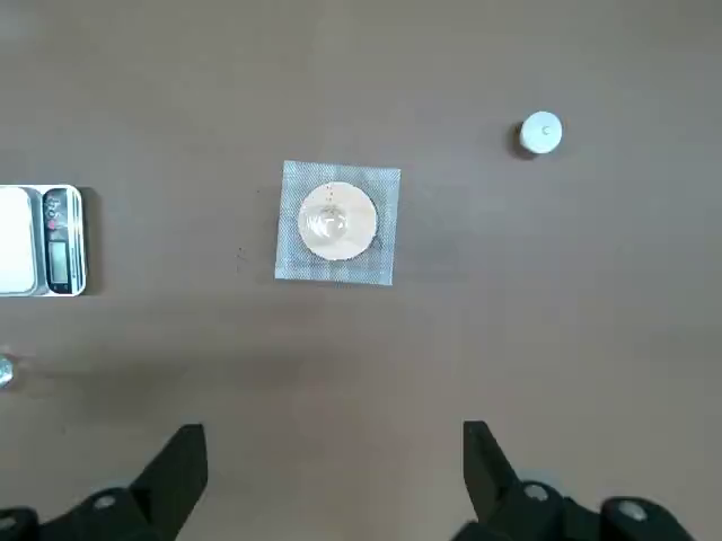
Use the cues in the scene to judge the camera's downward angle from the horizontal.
86 deg
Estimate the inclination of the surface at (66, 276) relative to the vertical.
86 deg
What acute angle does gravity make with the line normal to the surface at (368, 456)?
0 deg
